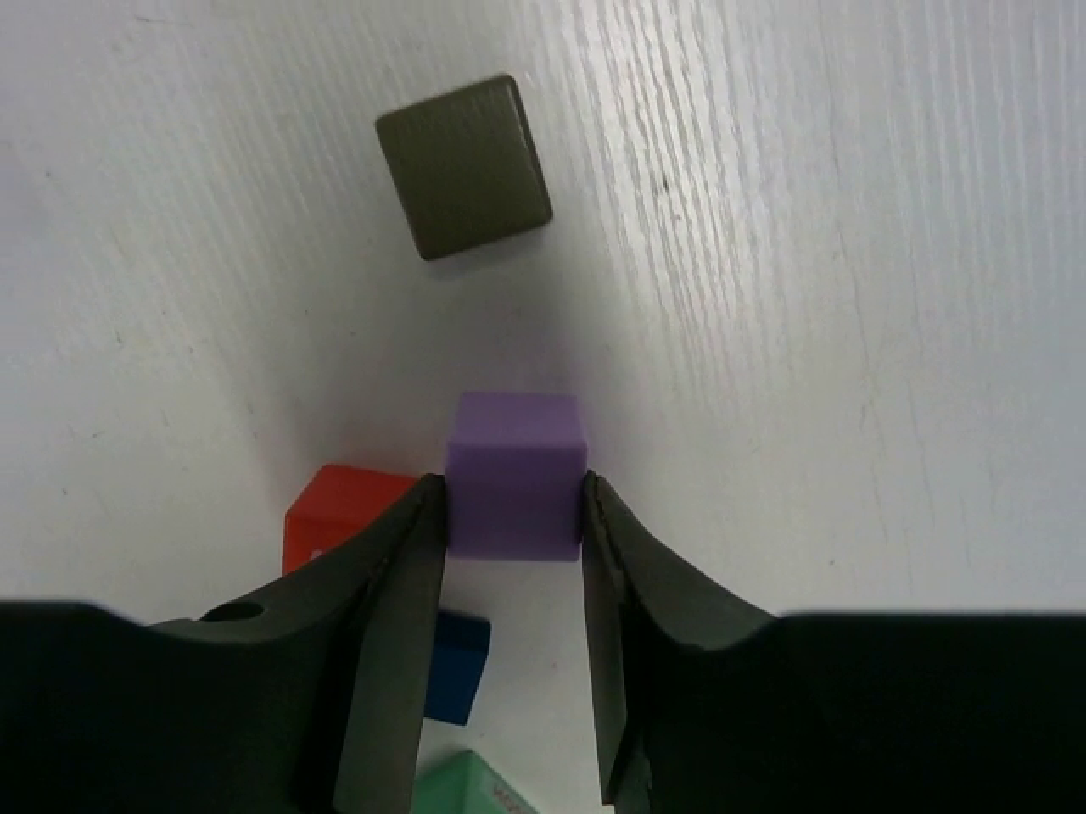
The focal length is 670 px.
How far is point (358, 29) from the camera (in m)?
0.148
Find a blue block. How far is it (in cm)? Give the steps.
Pixel: (462, 636)
Opposite edges: (448, 721), (465, 616)
Size in the image = sqrt((465 - 448)^2 + (721 - 616)^2) = 106 px
Physical size ≈ 3.1 cm
Depth = focal length * physical size / size in the image = 670 * 3.1 / 106 = 19.6 cm
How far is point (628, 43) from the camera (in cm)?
14.8
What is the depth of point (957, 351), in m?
0.172
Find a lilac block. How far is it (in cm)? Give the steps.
Pixel: (518, 448)
Opposite edges: (445, 474), (582, 478)
Size in the image = sqrt((582 - 445)^2 + (478 - 474)^2) = 137 px
Physical size ≈ 2.9 cm
Depth = focal length * physical size / size in the image = 670 * 2.9 / 137 = 14.2 cm
